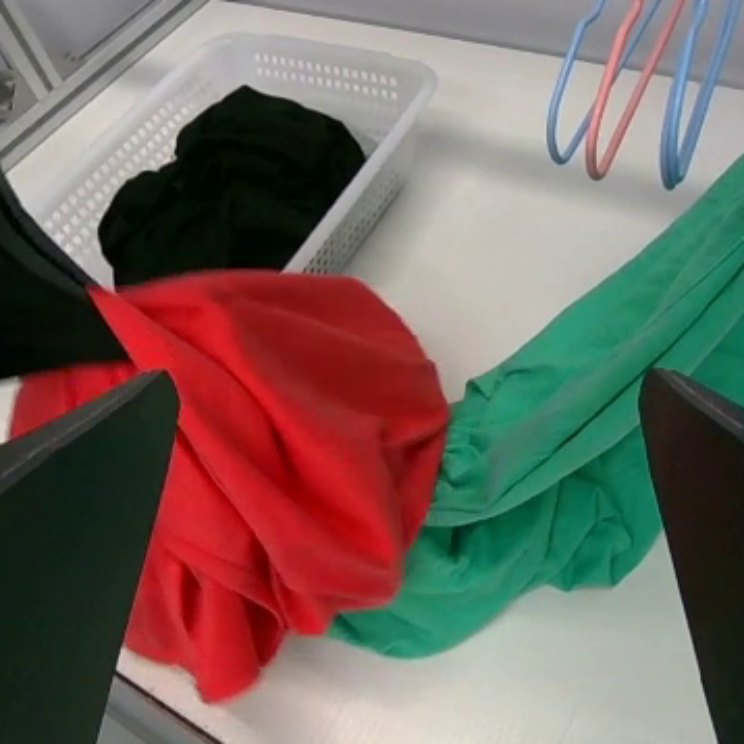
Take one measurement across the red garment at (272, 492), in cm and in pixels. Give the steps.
Real size ≈ 17.5 cm
Edges: (158, 281), (336, 609)
Size in pixels = √((336 - 158)² + (609 - 281)²) = 373 px
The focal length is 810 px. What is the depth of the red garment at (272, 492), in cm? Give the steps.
Distance from the camera = focal length × real size / size in pixels = 810 × 17.5 / 373 = 38.0 cm
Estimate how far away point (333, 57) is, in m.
0.76
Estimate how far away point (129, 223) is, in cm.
65.5
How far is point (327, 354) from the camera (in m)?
0.40
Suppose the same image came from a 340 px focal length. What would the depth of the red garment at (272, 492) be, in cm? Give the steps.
Distance from the camera = focal length × real size / size in pixels = 340 × 17.5 / 373 = 16.0 cm
